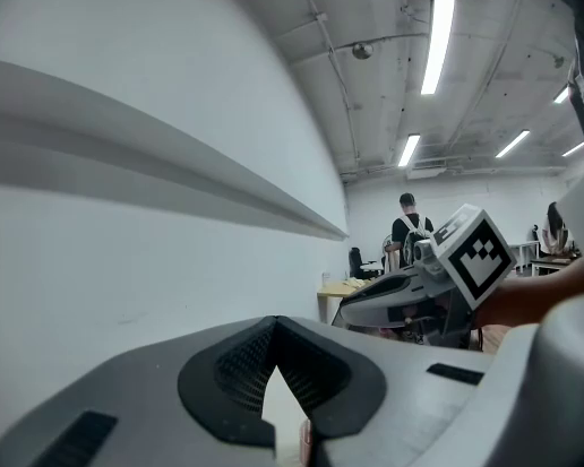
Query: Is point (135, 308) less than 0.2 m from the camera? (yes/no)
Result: No.
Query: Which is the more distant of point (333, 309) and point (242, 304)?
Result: Point (333, 309).
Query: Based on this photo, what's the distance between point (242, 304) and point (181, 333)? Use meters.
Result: 0.302 m.
